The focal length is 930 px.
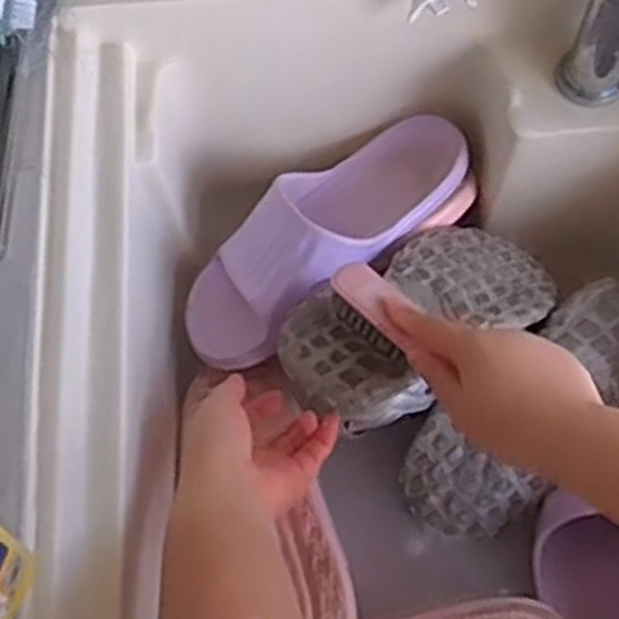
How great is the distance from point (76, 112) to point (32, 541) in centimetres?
28.3

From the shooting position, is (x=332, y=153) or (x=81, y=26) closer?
(x=81, y=26)

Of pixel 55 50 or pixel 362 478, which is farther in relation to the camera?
pixel 362 478

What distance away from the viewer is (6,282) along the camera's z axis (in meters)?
0.560

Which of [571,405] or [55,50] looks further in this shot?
[55,50]

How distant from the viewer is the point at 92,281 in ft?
1.922

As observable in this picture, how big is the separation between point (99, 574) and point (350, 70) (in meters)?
0.413

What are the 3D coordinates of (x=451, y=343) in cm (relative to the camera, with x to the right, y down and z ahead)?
(8.7, 2.0, 56.7)

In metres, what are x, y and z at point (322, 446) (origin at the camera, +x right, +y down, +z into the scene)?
(0.009, 0.091, 0.628)

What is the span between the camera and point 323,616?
25.04 inches

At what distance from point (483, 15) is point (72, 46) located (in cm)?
30.4

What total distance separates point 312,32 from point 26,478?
0.375 m

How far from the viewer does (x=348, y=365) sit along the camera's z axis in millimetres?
617

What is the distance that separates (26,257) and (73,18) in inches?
7.60

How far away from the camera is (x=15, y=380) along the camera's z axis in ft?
1.773

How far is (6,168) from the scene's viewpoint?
58.2 centimetres

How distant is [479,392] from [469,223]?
260 millimetres

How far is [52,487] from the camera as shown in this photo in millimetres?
527

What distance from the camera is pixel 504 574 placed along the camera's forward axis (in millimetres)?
697

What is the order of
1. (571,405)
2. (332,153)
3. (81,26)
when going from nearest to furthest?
(571,405) < (81,26) < (332,153)

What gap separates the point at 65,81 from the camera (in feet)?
2.056

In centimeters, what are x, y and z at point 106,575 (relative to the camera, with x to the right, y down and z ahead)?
(-11.1, 14.5, 52.3)

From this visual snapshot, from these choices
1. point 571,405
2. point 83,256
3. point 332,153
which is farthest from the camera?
point 332,153
